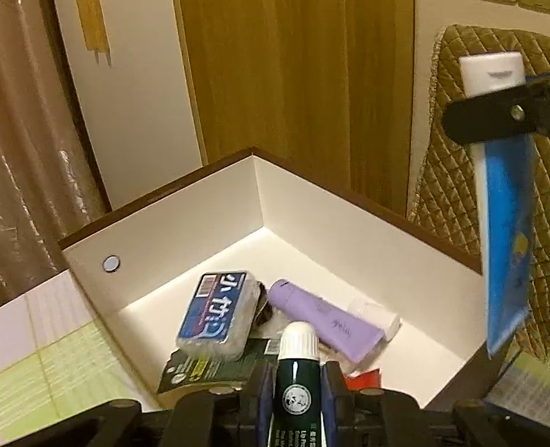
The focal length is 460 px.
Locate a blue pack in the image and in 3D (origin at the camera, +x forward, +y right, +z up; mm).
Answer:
(214,315), at (388, -53, -79)

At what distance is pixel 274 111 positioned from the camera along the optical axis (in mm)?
715

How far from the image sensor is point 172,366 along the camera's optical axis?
387 millimetres

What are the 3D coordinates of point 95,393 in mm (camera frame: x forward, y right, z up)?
(395, -177, -161)

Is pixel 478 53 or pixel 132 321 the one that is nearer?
pixel 132 321

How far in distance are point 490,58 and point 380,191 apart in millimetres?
844

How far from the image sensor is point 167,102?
70.2 cm

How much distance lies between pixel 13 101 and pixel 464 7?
1.180 meters

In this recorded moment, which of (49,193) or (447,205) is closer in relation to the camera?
(447,205)

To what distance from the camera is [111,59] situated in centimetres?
84.4

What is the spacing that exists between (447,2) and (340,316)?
679 millimetres

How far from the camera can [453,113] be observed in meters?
0.144

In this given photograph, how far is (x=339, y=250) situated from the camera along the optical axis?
469 mm

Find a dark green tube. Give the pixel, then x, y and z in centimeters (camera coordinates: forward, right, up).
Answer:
(298, 402), at (12.7, 0.7, -5.3)

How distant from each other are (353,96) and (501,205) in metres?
0.689

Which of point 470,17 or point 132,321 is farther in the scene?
point 470,17

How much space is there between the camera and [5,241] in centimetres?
129.6

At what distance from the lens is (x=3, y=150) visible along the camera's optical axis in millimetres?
1181

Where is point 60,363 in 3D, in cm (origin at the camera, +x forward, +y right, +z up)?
(42.8, -23.0, -14.4)
